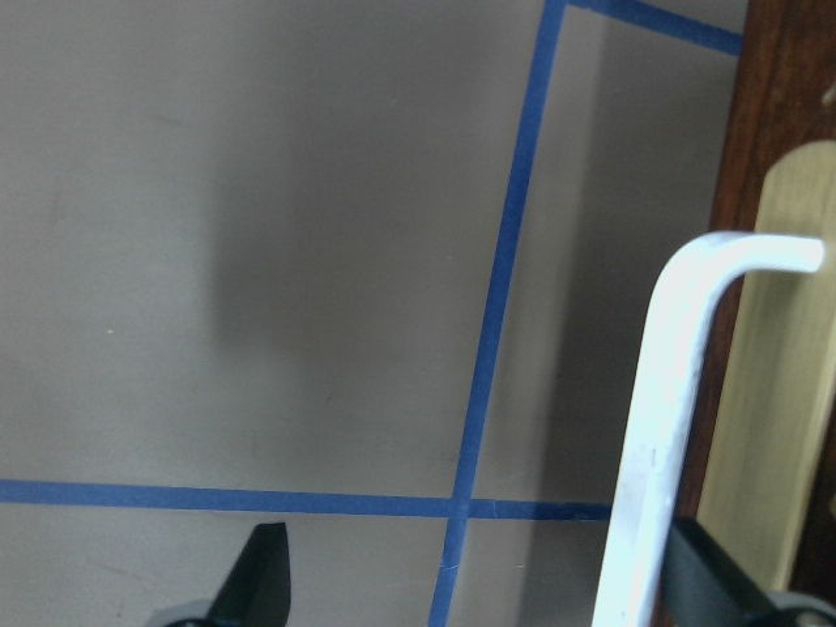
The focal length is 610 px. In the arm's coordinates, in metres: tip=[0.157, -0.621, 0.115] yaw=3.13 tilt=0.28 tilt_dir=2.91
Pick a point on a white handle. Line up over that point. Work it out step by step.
White handle: at (668, 431)
Spot straight below the gripper: (378, 399)
Offset right in the picture ≈ 0.033 m
Offset up in the picture ≈ 0.037 m (measured in the arm's xy plane; from this camera angle, the point appears below the landing spot)
Picture right, in the arm's axes = (cos(yaw), sin(yaw)) = (cos(3.13), sin(3.13)) = (-1.000, 0.012)
Picture up, in the arm's axes = (-sin(yaw), cos(yaw)) = (-0.012, -1.000)
Move = offset right · picture right + offset up · picture up = 0.033 · (-1.000, 0.012) + 0.037 · (-0.012, -1.000) = (-0.033, -0.037) m
Target = tip + move = (0.157, -0.621) + (-0.033, -0.037) = (0.124, -0.658) m
Length of the move = √((-0.033)² + (-0.037)²) = 0.050 m
Lined up already (within 0.02 m)? 0.050 ≥ 0.02, so no
